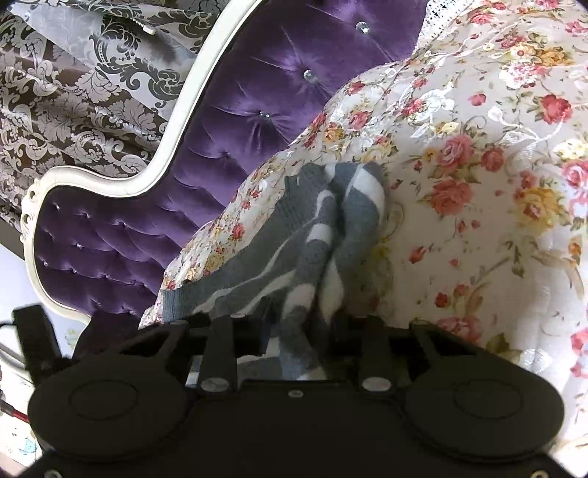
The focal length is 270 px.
Camera distance of point (392, 109)? I need it in inches. -> Looks like 8.0 in.
Camera distance of point (214, 357)? I need it in inches. -> Looks like 2.6 in.
Camera distance of point (466, 303)? I need it in inches. -> Looks like 3.7 in.
Camera distance of point (272, 126)? I need it in inches. -> Looks like 13.8 in.
